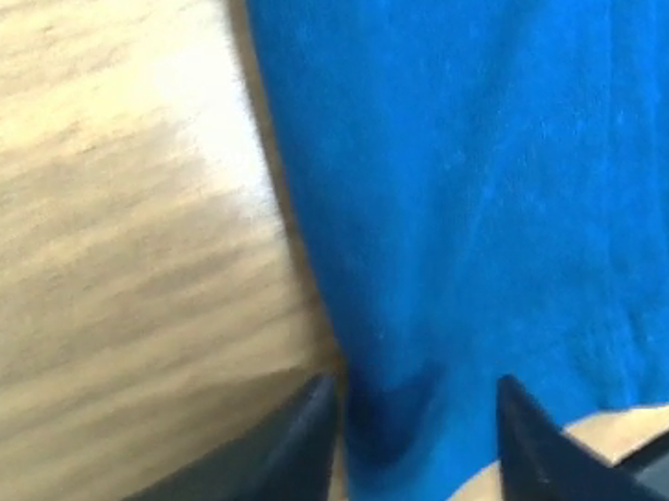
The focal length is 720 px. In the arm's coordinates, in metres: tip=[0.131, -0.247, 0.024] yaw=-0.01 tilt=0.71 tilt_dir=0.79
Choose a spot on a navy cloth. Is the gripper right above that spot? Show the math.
Navy cloth: at (607, 102)
Spot straight below the gripper: (399, 380)
Gap right in the image ≈ 0.052 m
Gap up in the image ≈ 0.055 m
Image right, in the arm's axes = (cos(yaw), sin(yaw)) = (cos(-0.01), sin(-0.01)) = (1.000, -0.010)
Image up, in the arm's axes = (-sin(yaw), cos(yaw)) = (0.010, 1.000)
Move = gap right × image right + gap up × image up = 0.052 × (1.000, -0.010) + 0.055 × (0.010, 1.000) = (0.053, 0.054) m
Goal = tip + move = (0.131, -0.247) + (0.053, 0.054) = (0.184, -0.193) m
Length of the move = √(0.053² + 0.054²) = 0.076 m
Lined up (within 0.02 m)? 0.076 ≥ 0.02, so no
